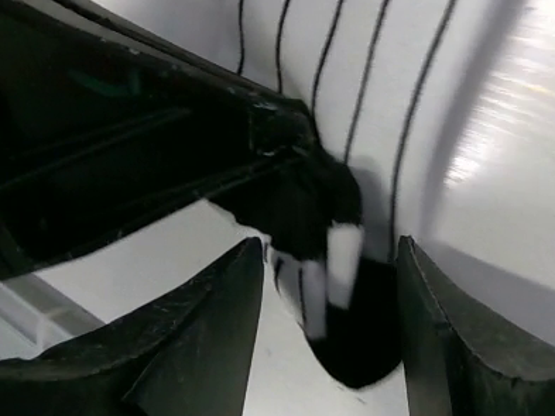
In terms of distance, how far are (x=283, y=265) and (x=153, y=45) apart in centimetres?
6.9

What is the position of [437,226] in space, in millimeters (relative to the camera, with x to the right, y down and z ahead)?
(44, 5, 151)

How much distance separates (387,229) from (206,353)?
0.251ft

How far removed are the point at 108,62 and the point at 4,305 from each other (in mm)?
199

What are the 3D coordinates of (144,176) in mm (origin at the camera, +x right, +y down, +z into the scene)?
(-35, -8, 154)

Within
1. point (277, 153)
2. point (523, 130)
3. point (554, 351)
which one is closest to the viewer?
point (554, 351)

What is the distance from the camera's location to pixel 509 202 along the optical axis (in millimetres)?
137

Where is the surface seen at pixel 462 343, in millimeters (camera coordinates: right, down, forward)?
(27, 20, 79)

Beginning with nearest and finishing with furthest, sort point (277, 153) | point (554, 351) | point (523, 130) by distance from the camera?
point (554, 351)
point (523, 130)
point (277, 153)

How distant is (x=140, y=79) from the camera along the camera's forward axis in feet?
0.472

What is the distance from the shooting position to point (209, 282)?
113mm

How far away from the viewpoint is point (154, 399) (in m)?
0.074

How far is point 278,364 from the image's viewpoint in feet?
0.638

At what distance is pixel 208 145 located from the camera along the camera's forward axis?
156 mm

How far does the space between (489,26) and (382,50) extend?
1.16 inches

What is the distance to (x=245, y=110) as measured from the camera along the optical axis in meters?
0.152

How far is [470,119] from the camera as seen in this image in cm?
14.0

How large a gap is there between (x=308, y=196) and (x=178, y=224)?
0.075m

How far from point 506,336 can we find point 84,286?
211mm

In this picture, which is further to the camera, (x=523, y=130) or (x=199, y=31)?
(x=199, y=31)

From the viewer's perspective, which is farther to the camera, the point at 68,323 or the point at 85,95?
the point at 68,323

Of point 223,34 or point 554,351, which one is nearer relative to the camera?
point 554,351

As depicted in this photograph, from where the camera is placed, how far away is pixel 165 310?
0.322ft
